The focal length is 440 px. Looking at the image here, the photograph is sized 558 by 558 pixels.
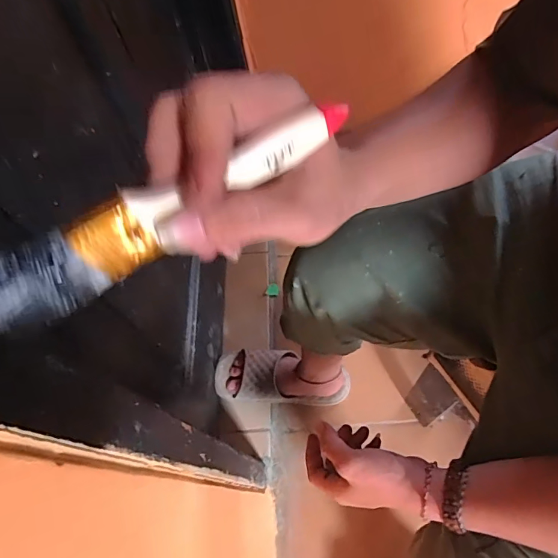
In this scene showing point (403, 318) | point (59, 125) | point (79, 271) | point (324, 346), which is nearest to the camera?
point (79, 271)

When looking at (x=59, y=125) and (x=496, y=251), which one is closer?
(x=496, y=251)

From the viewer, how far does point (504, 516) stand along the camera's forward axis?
0.304 m

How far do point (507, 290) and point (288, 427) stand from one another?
57.4cm

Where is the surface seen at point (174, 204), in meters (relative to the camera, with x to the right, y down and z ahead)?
(-0.040, -0.029, 0.184)

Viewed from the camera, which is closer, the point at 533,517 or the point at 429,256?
the point at 533,517

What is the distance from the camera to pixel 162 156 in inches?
7.12

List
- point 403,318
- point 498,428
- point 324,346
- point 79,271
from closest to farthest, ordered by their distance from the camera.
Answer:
point 79,271 → point 498,428 → point 403,318 → point 324,346

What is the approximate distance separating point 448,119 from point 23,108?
442 millimetres

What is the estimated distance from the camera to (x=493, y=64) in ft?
1.013

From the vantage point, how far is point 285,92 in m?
0.189

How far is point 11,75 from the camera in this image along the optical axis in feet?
1.593

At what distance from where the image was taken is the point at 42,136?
0.535 meters

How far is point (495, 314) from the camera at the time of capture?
0.395 m

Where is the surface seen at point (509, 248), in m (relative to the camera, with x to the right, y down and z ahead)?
(0.222, -0.028, 0.398)

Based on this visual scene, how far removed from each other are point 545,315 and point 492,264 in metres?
0.067

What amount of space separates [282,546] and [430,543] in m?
0.502

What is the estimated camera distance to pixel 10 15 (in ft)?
1.443

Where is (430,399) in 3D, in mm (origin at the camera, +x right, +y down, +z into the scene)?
(257, 205, 704)

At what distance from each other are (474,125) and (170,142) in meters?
0.222

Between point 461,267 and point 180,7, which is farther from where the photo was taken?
point 180,7

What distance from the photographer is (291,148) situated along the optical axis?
0.192 m

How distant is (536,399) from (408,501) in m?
0.141
